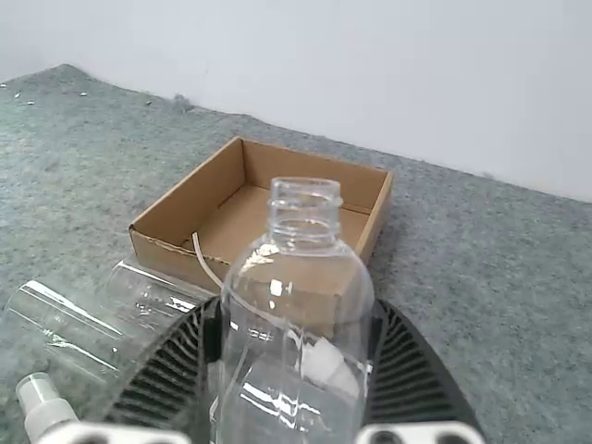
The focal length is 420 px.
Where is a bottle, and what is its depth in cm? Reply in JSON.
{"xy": [299, 291], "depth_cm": 11.5}
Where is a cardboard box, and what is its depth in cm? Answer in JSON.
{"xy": [218, 203], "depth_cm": 38.6}
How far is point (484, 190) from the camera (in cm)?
43.3
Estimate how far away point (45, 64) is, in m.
0.670
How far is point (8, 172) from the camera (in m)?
0.427
